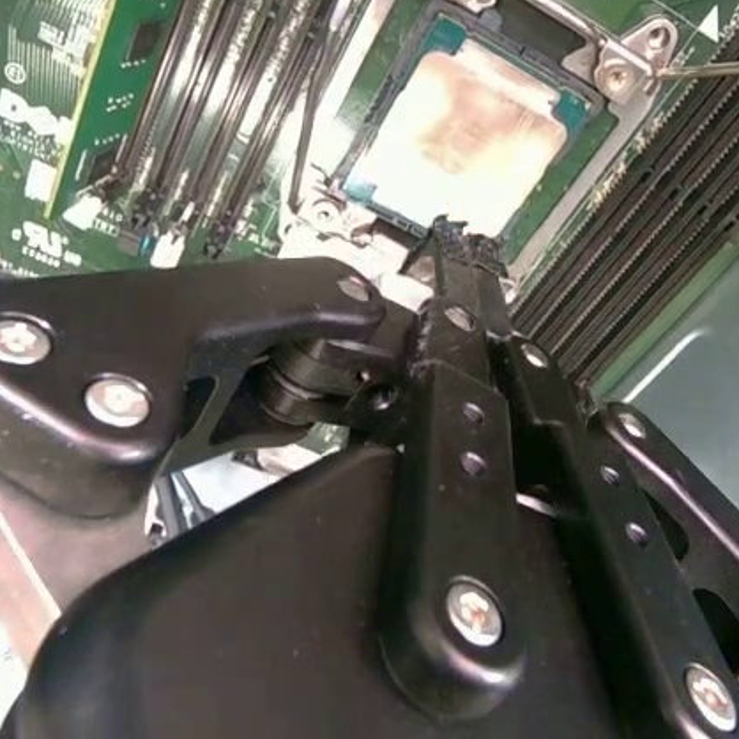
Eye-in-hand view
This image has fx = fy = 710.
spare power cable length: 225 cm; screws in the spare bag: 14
Would the cpu at [460, 140] make it through a 74 mm-wide passage? Return a boolean. true
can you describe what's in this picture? a black robotic gripper with several silver screws reaches in from the bottom of the view towards a green circuit board. there's a square chip with a shiny metal top in a socket, with rows of long dark slots on either side. a green card stands upright at the upper left.
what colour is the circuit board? the circuit board is green.
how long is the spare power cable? 225 cm
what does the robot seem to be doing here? it looks like it's working on the processor in its socket, maybe to take it out or put it in.
